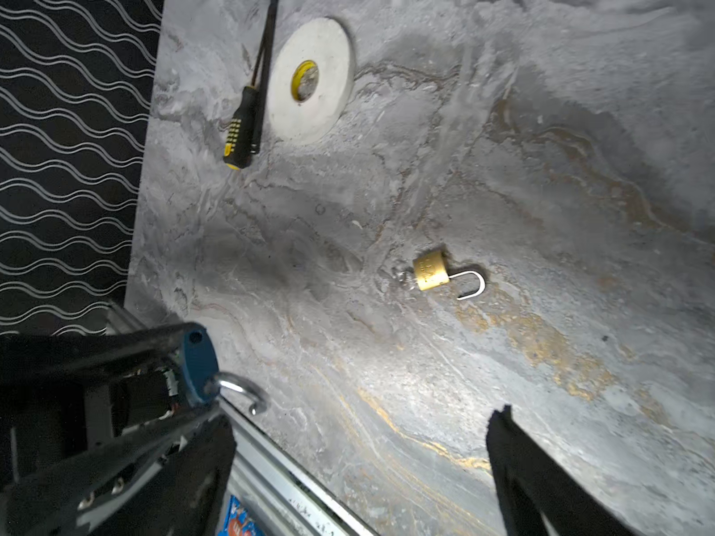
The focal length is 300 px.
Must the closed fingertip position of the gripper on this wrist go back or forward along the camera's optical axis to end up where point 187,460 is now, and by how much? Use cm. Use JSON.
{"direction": "back", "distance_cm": 2.1}

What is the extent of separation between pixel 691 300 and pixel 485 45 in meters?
0.20

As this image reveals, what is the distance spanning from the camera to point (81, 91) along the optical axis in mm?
529

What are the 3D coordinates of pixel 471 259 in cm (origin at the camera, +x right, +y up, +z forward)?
(8.6, 0.6, 22.3)

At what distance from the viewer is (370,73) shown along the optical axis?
10.95 inches

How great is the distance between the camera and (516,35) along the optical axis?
0.21 m

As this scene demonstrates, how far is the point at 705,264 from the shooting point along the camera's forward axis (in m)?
0.15

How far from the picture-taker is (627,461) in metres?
0.17

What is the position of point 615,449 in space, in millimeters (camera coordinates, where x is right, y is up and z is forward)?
(150, -98, 175)

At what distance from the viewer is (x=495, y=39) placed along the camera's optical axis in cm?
21.5

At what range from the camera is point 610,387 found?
0.580 feet

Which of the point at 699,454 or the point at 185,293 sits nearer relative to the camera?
the point at 699,454

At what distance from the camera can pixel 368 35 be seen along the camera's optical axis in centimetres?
28.0

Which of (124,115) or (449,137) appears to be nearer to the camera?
(449,137)

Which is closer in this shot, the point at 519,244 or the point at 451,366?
the point at 519,244

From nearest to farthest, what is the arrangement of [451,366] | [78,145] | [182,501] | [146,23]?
[182,501] < [451,366] < [78,145] < [146,23]

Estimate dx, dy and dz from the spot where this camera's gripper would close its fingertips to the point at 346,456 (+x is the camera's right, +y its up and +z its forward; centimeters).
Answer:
(-1.0, -11.6, 18.8)

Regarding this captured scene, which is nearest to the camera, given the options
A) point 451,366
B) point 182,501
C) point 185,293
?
point 182,501

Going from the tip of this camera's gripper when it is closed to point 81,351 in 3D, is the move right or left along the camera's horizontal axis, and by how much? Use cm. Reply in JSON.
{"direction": "left", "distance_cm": 13.7}

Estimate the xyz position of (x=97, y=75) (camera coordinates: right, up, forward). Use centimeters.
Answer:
(-47.0, 32.7, 54.0)

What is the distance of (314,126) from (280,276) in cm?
15.5

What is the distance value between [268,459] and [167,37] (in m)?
0.66

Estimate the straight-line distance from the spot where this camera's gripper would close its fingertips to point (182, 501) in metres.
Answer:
0.05

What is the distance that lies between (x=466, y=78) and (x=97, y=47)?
670 mm

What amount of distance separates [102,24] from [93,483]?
2.368ft

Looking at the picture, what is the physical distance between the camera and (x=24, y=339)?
144 millimetres

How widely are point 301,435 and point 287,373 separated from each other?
0.06m
